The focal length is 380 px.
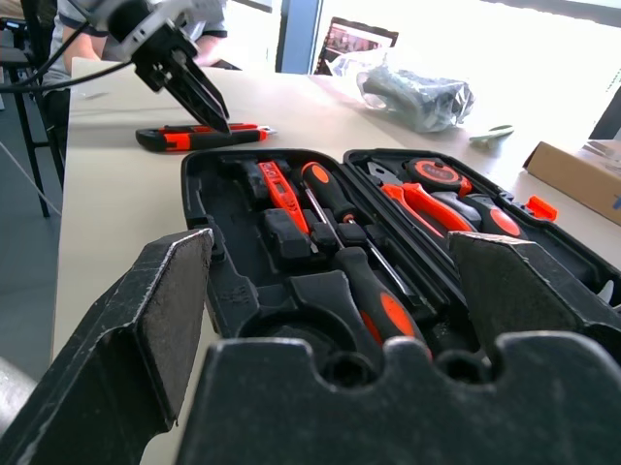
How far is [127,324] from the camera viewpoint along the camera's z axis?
5.8 centimetres

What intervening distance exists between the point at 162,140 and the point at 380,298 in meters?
0.280

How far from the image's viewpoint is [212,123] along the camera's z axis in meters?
0.383

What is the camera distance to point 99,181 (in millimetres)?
329

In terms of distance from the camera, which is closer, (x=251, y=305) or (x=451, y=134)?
(x=251, y=305)

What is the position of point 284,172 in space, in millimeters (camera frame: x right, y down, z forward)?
(-19, -52, 340)

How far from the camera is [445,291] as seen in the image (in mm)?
232

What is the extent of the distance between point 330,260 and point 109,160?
0.245 metres

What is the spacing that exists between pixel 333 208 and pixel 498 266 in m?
0.230

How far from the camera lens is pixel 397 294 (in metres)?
0.236

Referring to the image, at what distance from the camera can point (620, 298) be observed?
0.262 meters

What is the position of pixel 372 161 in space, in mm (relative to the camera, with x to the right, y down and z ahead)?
(69, -73, 399)

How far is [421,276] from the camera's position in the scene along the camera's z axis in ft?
0.804

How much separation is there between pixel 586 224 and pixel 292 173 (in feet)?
1.109

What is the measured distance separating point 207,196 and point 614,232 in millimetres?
434

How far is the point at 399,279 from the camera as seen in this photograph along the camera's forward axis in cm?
23.9

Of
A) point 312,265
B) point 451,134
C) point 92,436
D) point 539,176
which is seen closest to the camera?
point 92,436

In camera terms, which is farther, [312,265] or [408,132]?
[408,132]

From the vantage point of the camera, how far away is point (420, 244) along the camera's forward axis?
26.7 centimetres

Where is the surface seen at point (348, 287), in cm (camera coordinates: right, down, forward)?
(2.5, 3.3, 22.3)

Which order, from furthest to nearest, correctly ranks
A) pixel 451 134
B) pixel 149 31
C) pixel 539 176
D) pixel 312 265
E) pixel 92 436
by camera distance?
pixel 451 134
pixel 539 176
pixel 149 31
pixel 312 265
pixel 92 436

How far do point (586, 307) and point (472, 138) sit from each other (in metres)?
0.600

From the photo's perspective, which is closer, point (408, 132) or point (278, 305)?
point (278, 305)
